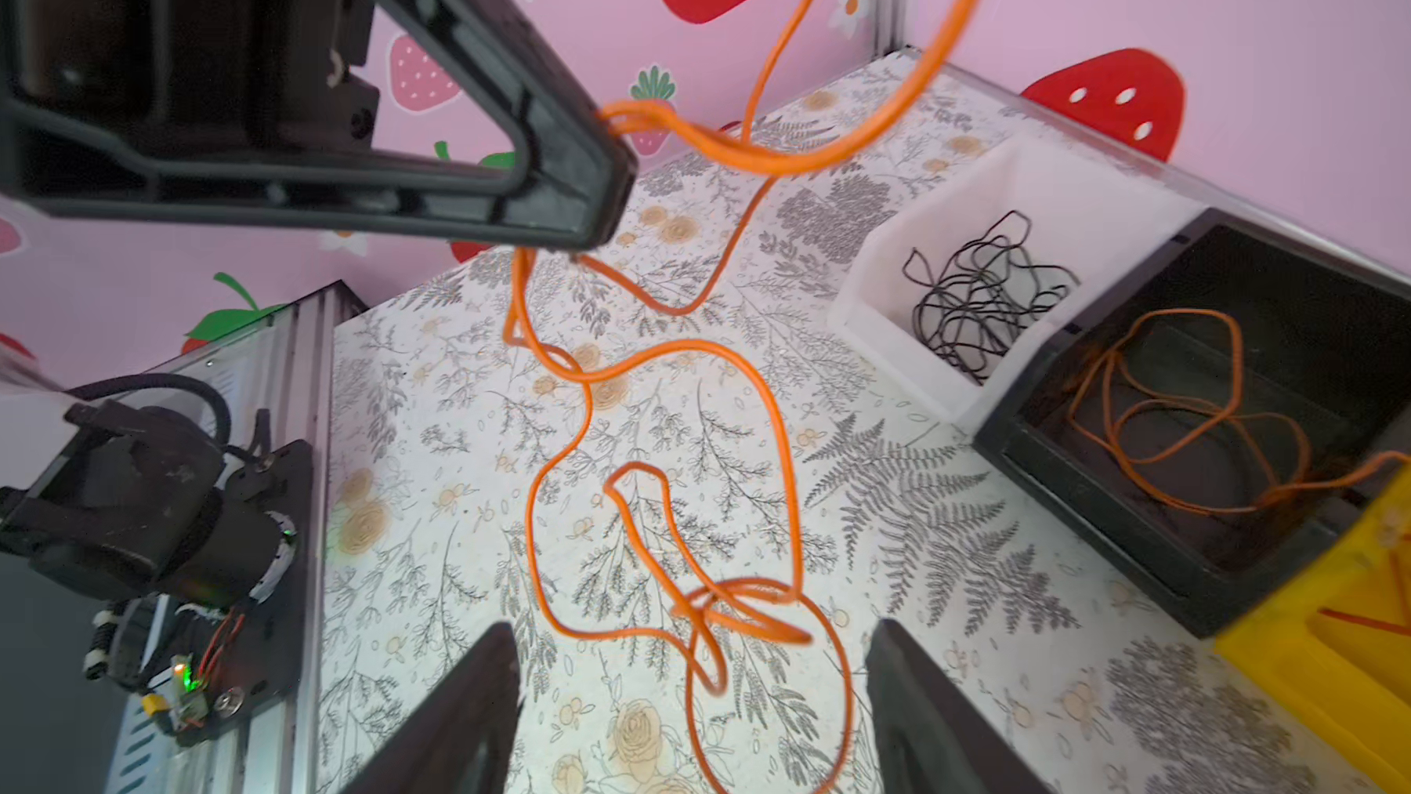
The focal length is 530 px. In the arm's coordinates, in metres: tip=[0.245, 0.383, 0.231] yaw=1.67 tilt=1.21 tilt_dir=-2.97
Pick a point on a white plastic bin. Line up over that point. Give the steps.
White plastic bin: at (1101, 214)
Going straight down, the gripper lands at: (774, 784)
Offset right in the picture ~ 0.249 m
Offset up in the picture ~ 0.268 m
Picture right, in the arm's axes = (cos(yaw), sin(yaw)) = (cos(1.67), sin(1.67)) = (-0.099, 0.995)
Picture up, in the arm's axes = (-sin(yaw), cos(yaw)) = (-0.995, -0.099)
Move = offset right * picture right + offset up * picture up = 0.249 * (-0.099, 0.995) + 0.268 * (-0.995, -0.099) = (-0.291, 0.221) m
New position = tip + move = (0.245, 0.383) + (-0.291, 0.221) = (-0.046, 0.604) m
Length of the move = sqrt((-0.291)**2 + 0.221**2) = 0.365 m
Lined up already (within 0.02 m)? 0.365 >= 0.02, so no
